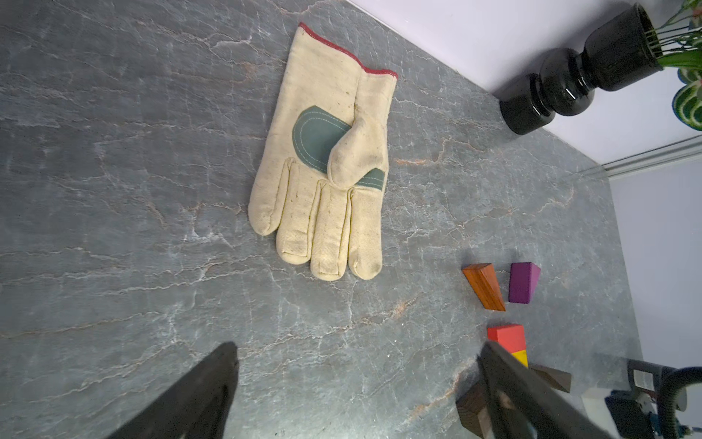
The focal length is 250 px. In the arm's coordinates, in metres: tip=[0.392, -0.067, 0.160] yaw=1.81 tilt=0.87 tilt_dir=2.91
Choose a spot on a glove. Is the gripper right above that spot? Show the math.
Glove: pixel (322, 171)
Going straight down, the gripper lands at: (277, 320)
Gap right in the picture ~ 0.032 m
Gap up in the picture ~ 0.133 m
Picture right, in the arm's axes = (cos(yaw), sin(yaw)) = (cos(1.81), sin(1.81)) = (-0.237, 0.972)
Picture up, in the arm's axes = (-sin(yaw), cos(yaw)) = (-0.972, -0.237)
Move = gap right * picture right + gap up * picture up = 0.032 * (-0.237, 0.972) + 0.133 * (-0.972, -0.237) = (-0.137, 0.000) m
Target = tip + move = (0.392, -0.067) + (-0.137, 0.000) = (0.255, -0.067) m
Distance to move = sqrt((-0.137)**2 + 0.000**2) = 0.137 m
Lined up (within 0.02 m)? 0.137 >= 0.02, so no
